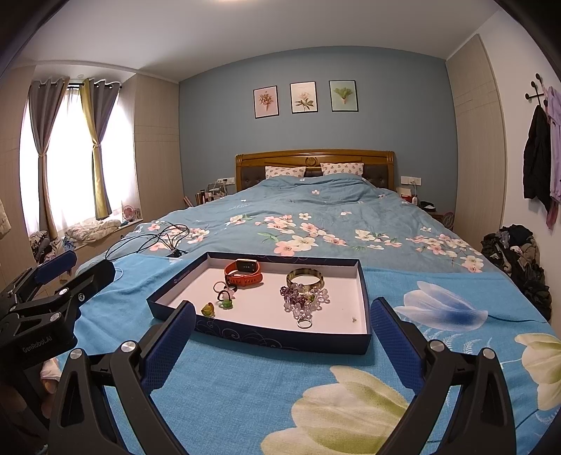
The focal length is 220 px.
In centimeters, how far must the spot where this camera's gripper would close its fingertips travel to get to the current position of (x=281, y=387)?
11.1

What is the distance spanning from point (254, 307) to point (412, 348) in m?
0.255

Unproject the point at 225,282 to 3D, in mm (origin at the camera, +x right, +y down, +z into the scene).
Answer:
(-99, 70, 368)

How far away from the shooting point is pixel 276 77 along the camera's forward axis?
1985 millimetres

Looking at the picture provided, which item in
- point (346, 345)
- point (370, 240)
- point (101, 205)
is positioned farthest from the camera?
point (101, 205)

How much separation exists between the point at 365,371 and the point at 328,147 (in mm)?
2331

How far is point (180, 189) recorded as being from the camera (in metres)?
2.776

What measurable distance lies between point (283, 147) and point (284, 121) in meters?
0.317

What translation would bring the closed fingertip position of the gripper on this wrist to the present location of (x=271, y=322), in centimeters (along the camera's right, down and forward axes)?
(-1.4, 6.7, 13.6)

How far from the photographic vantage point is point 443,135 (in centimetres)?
169.0

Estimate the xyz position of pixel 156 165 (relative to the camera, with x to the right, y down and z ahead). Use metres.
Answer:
(-1.581, -0.979, 2.260)

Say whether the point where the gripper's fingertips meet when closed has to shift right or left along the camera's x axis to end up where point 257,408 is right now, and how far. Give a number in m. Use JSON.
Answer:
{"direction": "left", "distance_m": 0.023}

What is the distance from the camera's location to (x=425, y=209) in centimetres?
191.6

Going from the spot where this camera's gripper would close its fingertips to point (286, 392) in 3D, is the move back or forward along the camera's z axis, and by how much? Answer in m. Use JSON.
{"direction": "forward", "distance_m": 0.038}

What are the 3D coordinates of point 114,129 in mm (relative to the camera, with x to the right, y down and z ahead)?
(-2023, -1369, 1743)

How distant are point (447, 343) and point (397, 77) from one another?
267.0 centimetres

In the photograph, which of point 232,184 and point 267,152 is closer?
point 267,152

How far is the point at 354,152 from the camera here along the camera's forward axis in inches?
79.88

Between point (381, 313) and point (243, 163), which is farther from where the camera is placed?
point (243, 163)

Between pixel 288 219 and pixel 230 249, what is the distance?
1.182 ft

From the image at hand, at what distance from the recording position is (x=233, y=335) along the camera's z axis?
232 millimetres

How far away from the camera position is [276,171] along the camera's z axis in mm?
2194

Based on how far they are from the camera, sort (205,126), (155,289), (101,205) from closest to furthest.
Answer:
(155,289) → (101,205) → (205,126)

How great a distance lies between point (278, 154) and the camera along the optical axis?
2254mm

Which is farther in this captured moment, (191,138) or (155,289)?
(191,138)

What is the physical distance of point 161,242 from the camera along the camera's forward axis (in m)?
0.874

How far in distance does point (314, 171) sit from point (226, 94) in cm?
154.0
